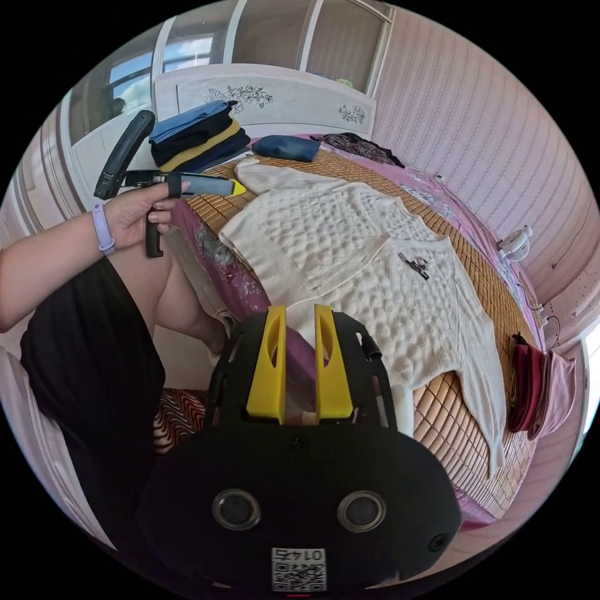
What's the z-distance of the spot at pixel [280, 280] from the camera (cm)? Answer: 29 cm.
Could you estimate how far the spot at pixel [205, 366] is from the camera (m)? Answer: Maybe 0.74 m.
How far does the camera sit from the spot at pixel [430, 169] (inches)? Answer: The spot at pixel [430, 169] sits about 46 in away.
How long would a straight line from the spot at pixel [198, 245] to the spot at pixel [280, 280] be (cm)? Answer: I'd say 29 cm.
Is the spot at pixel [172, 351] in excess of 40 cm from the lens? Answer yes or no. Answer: Yes.
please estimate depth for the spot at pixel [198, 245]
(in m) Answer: 0.41 m or so.
